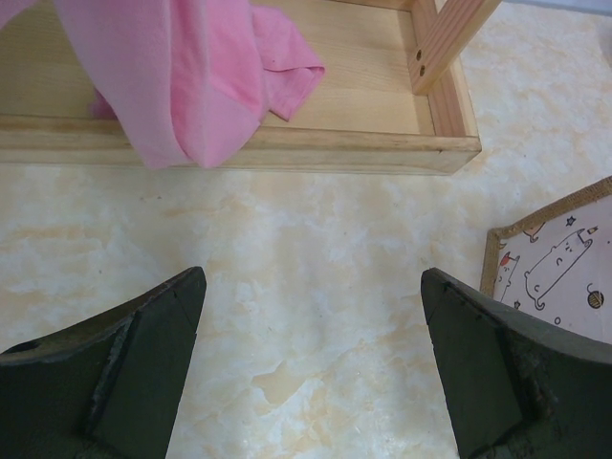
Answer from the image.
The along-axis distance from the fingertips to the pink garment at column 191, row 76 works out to 0.083 meters.
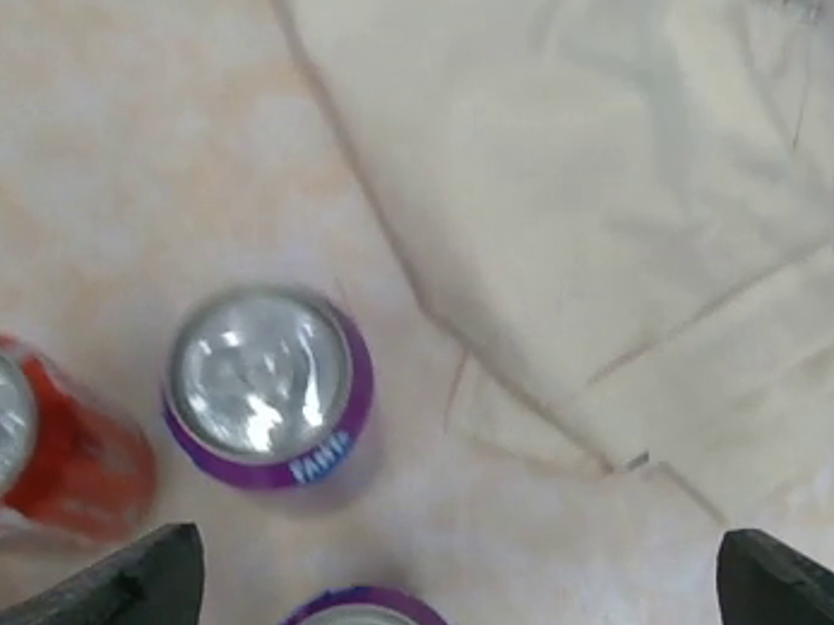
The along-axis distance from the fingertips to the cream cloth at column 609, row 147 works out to 0.242 meters.
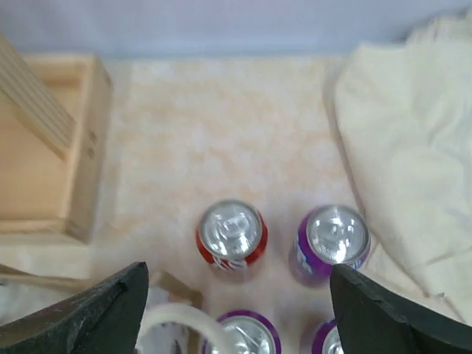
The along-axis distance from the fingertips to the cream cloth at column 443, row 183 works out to 0.205 meters.
